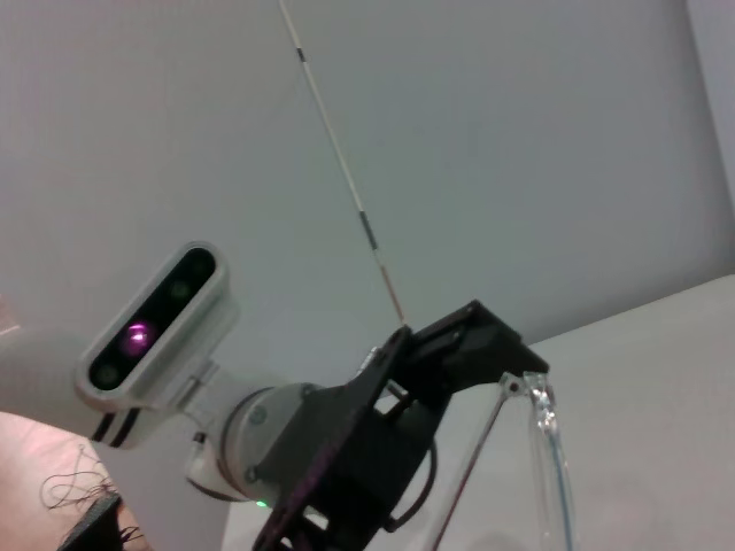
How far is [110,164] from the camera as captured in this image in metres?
0.669

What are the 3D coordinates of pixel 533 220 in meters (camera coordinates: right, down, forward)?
(0.165, -0.060, 0.727)

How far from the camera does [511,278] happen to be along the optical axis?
747 millimetres

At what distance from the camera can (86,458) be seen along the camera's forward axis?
2442 mm

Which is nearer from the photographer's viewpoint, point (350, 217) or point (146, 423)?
point (146, 423)

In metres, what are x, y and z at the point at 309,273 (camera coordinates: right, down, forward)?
(-0.068, -0.004, 0.725)

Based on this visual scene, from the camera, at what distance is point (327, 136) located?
0.677 meters

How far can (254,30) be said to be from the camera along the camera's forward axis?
63.8 centimetres

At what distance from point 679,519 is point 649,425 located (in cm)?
10.8

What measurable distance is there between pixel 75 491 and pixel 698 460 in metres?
2.183

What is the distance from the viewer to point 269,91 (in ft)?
2.158

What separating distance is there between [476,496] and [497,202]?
0.981 ft

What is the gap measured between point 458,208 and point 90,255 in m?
0.374

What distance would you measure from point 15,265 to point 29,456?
223.5 centimetres

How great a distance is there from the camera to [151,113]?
2.150ft

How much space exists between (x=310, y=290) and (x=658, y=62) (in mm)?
413

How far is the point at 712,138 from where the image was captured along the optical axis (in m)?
0.716

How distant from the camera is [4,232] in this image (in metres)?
0.684

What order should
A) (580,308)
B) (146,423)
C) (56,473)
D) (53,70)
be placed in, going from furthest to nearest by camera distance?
(56,473) → (580,308) → (53,70) → (146,423)

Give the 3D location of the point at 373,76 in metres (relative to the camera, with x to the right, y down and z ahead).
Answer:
(-0.001, -0.192, 0.662)

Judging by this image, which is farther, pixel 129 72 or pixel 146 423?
pixel 129 72

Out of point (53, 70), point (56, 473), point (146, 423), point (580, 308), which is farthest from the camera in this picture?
point (56, 473)

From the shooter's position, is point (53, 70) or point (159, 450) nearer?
point (53, 70)
